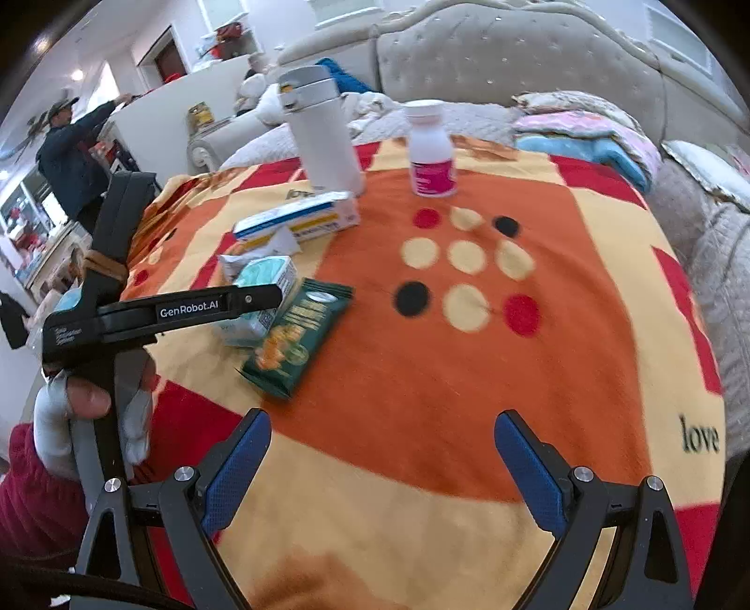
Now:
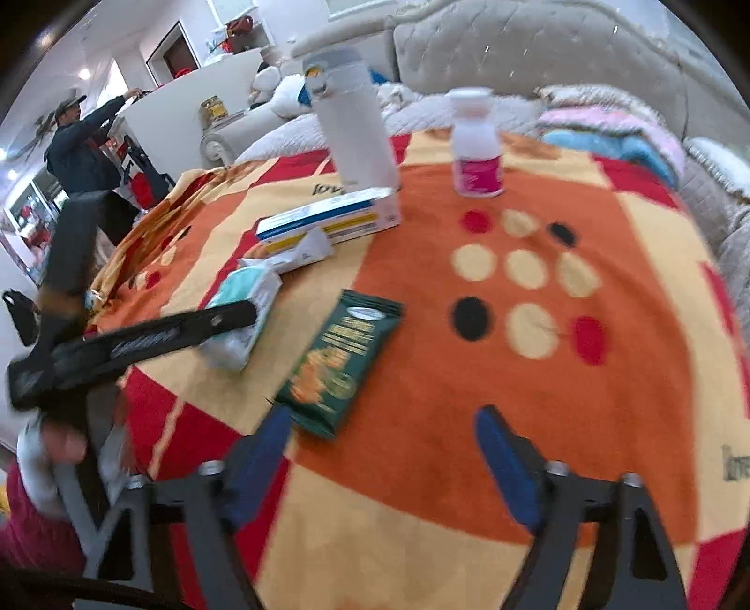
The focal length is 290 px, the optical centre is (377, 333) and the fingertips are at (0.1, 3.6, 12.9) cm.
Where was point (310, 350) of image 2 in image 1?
[273, 327]
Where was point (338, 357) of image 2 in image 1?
[296, 332]
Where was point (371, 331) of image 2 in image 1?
[324, 310]
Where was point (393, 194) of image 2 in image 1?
[352, 197]
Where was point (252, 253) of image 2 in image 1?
[231, 251]
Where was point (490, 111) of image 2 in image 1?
[441, 120]
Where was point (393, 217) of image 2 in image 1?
[352, 216]
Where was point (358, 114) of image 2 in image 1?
[325, 127]
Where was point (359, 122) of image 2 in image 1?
[326, 135]
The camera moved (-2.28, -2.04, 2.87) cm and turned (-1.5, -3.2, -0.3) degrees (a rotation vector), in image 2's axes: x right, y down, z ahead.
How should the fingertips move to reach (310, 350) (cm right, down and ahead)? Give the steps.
In image 1: (273, 327)
Lens distortion: small
Without the rotation = (273, 327) rotated by (1.5, 3.2, 0.3) degrees = (291, 319)
Disparity in y = 319 - 350 = -31 px
Pixels from centre = 319 - 333 = -14 px
Depth = (focal length × move down - pixels from centre × move ahead) / disparity = (290 × (-2.04) - (-14) × 2.87) / (-31) = (-591.6 - (-40.18)) / (-31) = -551.42 / (-31) = 17.8 cm
Right of the camera = (x - centre x) × depth / focal length = (310 - 377) × 17.8 / 290 = -4.1 cm
Down from the camera = (y - centre y) × depth / focal length = (350 - 333) × 17.8 / 290 = 1.0 cm
From the fingertips = (right, down, depth) - fingertips = (-4.1, 1.0, 17.8) - (0.1, 3.6, 12.9) = (-4.2, -2.6, 4.9) cm
Between the fingers? no
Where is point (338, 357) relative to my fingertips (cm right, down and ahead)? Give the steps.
In image 1: (296, 332)
Lens distortion: small
Without the rotation = (296, 332) rotated by (1.5, 3.2, 0.3) degrees = (313, 324)
Disparity in y = 324 - 357 = -33 px
Pixels from centre = 324 - 333 = -9 px
Depth = (focal length × move down - pixels from centre × move ahead) / disparity = (290 × (-2.04) - (-9) × 2.87) / (-33) = (-591.6 - (-25.83)) / (-33) = -565.77 / (-33) = 17.1 cm
Right of the camera = (x - centre x) × depth / focal length = (338 - 377) × 17.1 / 290 = -2.3 cm
Down from the camera = (y - centre y) × depth / focal length = (357 - 333) × 17.1 / 290 = 1.4 cm
From the fingertips = (right, down, depth) - fingertips = (-2.3, 1.4, 17.1) - (0.1, 3.6, 12.9) = (-2.4, -2.2, 4.2) cm
Between the fingers? no
